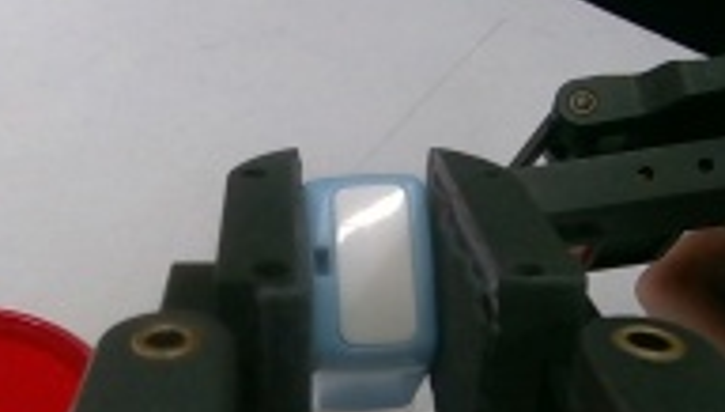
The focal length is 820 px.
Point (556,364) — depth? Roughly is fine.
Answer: Approx. 9 centimetres
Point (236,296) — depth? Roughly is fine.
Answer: Approx. 8 centimetres
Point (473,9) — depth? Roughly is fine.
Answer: Approx. 43 centimetres
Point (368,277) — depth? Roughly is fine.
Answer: Approx. 10 centimetres
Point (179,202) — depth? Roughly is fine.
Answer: Approx. 27 centimetres
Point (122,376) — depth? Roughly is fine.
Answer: Approx. 7 centimetres
